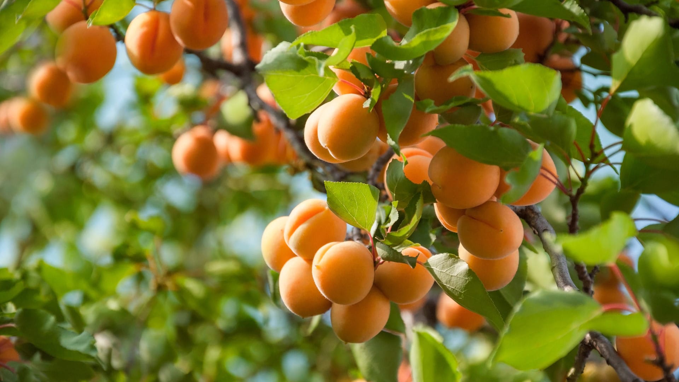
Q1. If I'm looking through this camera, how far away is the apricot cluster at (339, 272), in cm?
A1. 57.9 centimeters

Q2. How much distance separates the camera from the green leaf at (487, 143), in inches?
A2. 20.4 inches

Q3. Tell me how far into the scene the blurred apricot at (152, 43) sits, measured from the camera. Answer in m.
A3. 0.761 meters

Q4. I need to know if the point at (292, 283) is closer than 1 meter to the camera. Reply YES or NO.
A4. YES

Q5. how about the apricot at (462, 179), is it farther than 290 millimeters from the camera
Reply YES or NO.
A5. YES

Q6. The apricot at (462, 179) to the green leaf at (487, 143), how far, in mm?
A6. 39 millimeters

